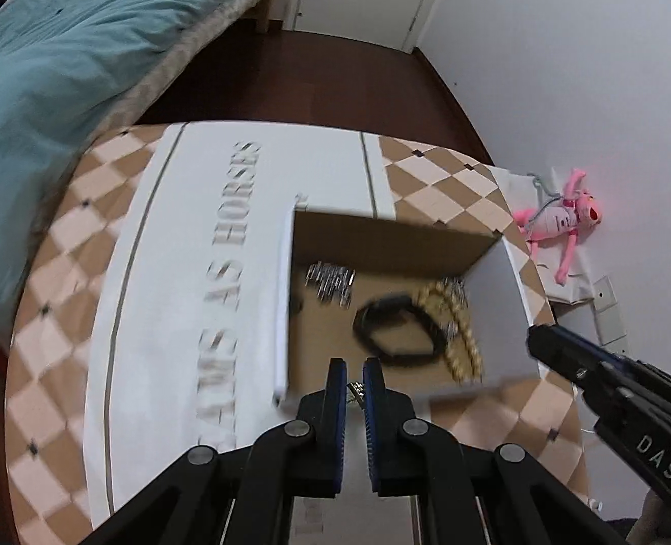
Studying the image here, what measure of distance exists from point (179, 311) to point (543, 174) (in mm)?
1069

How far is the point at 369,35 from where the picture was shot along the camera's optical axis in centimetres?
173.0

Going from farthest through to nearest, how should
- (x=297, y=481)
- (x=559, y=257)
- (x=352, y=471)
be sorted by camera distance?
1. (x=559, y=257)
2. (x=352, y=471)
3. (x=297, y=481)

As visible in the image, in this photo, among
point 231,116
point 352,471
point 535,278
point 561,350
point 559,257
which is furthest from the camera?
point 231,116

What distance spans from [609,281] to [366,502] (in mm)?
824

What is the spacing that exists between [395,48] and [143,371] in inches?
95.45

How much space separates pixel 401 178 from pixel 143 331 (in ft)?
1.01

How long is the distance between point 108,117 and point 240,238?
12.64 inches

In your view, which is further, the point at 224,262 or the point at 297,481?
the point at 224,262

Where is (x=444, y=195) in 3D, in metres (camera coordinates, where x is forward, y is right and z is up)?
(0.352, 0.130, 0.093)

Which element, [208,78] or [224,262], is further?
[208,78]

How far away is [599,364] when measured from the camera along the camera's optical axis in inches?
3.80

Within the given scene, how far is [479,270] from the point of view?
261 millimetres

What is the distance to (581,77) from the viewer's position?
59.4cm

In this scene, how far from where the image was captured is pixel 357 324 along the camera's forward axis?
0.732 ft

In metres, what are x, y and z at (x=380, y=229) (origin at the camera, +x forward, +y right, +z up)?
(0.225, 0.033, 0.031)

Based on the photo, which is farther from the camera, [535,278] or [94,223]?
[535,278]

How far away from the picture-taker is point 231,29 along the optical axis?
1.55 metres

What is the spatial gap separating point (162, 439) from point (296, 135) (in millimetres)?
339

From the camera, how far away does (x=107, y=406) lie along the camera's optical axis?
0.550ft

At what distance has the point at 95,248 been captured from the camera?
0.736 feet

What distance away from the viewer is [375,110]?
1260mm

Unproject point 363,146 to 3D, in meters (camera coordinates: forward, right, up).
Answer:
(0.365, 0.033, 0.156)
